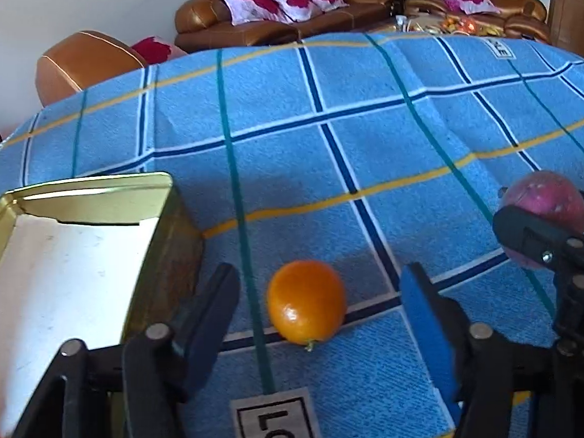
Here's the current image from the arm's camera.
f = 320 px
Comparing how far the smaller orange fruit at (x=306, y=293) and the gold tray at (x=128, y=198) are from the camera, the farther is the gold tray.
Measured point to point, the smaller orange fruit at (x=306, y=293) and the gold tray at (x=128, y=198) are 13.1 centimeters apart.
